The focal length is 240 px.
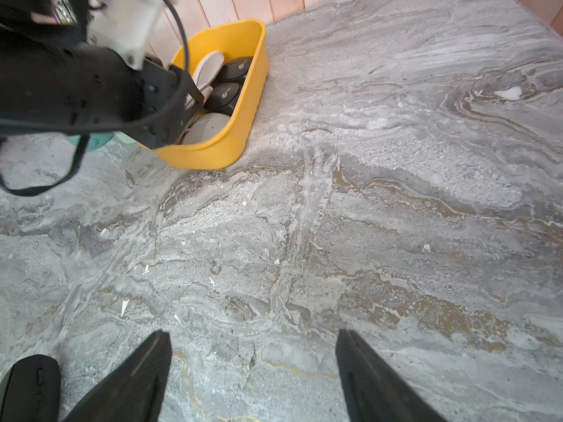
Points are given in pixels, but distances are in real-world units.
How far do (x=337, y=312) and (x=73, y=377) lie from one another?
31.6 cm

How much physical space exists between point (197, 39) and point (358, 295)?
450 mm

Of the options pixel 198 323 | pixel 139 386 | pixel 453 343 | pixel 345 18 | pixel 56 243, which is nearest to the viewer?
pixel 139 386

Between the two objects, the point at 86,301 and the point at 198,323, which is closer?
the point at 198,323

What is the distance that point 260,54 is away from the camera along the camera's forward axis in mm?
342

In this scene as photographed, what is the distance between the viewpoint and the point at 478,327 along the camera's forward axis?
20.7cm

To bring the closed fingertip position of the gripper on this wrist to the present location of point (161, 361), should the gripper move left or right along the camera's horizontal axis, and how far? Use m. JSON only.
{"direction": "left", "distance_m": 0.035}

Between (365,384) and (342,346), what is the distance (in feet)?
0.064

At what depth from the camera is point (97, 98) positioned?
0.156 metres

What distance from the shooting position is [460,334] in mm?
207

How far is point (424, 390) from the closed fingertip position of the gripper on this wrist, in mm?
175

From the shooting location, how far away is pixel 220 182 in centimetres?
33.0

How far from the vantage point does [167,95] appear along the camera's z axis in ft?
0.641

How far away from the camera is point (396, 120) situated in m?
0.307

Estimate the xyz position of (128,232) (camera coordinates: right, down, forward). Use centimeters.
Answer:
(-23.1, 3.0, 33.0)

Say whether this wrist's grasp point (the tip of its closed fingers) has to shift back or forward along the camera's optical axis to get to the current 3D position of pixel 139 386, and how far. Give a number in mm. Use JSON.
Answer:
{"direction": "back", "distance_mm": 26}

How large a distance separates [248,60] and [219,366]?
404 mm

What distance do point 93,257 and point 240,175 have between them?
251 mm

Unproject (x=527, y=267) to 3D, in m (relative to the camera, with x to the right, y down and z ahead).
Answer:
(0.199, 0.043, 0.218)

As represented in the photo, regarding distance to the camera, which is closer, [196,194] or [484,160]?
[484,160]

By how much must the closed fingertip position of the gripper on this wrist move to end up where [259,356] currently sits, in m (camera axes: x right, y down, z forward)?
(-0.013, 0.082, 0.133)

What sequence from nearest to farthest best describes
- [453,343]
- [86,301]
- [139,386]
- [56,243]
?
[139,386] → [453,343] → [86,301] → [56,243]

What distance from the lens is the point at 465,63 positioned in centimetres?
32.0

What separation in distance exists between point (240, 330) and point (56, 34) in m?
0.262

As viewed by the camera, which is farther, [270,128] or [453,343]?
[270,128]

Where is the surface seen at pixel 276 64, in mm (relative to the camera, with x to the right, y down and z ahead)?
(-11, -239, 412)

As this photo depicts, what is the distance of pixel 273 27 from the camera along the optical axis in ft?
1.516
